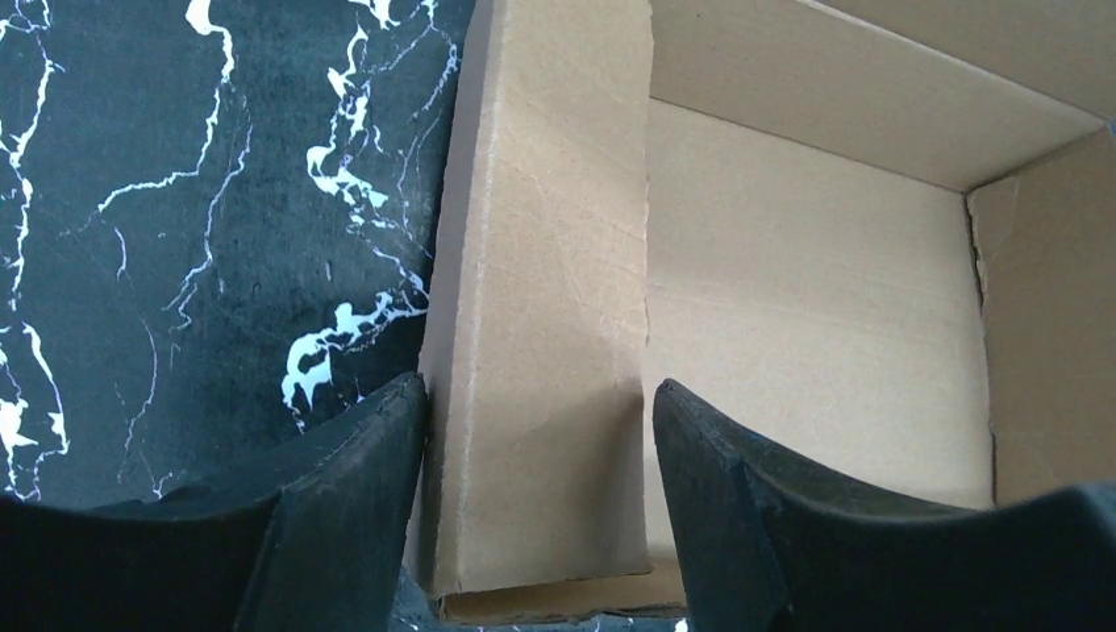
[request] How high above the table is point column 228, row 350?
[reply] 0 cm
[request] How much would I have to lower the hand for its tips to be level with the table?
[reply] 8 cm
